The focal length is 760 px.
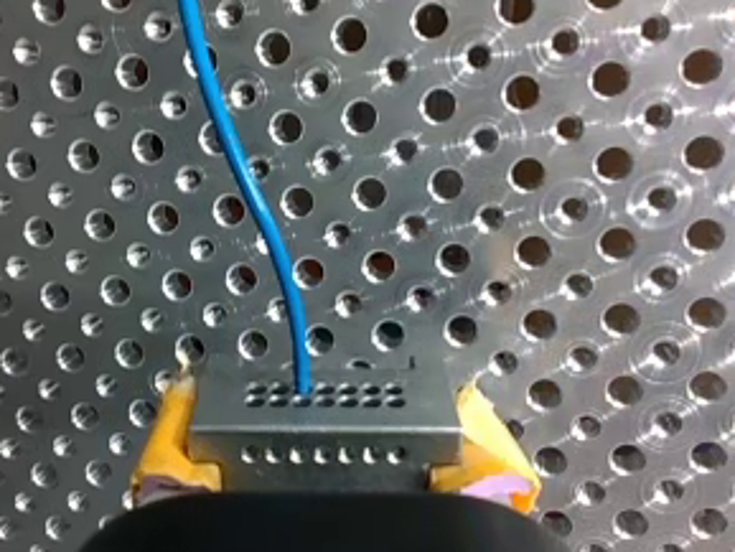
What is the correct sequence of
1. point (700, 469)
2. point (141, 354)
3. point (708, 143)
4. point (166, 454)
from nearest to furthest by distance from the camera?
point (166, 454) → point (708, 143) → point (700, 469) → point (141, 354)

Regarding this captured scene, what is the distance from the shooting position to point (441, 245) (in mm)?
206

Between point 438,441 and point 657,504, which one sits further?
point 657,504

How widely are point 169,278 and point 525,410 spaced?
0.11 meters

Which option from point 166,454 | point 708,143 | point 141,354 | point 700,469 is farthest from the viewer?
point 141,354

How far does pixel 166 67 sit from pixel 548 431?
143 mm

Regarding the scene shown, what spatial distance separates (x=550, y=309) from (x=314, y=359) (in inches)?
2.64

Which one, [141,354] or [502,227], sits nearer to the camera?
[502,227]

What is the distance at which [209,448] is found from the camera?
0.12 metres

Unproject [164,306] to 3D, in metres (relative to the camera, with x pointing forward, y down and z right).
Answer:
(0.223, 0.009, -0.060)

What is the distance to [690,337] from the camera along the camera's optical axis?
20.2cm

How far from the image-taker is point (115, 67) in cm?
20.6

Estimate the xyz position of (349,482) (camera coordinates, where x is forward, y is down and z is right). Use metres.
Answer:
(0.123, 0.033, -0.003)

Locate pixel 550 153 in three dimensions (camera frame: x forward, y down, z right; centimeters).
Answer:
(19.6, -3.0, 4.5)

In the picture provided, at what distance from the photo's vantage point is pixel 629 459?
0.708ft

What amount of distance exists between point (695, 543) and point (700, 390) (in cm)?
4.5

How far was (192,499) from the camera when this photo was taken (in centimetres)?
8.5

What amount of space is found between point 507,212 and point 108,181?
0.364 ft

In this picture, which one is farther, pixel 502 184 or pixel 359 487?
pixel 502 184

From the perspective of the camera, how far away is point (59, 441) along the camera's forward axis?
242 millimetres

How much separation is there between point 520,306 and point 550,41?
66 mm

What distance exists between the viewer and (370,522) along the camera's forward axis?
0.275 feet

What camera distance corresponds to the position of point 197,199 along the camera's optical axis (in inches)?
8.36
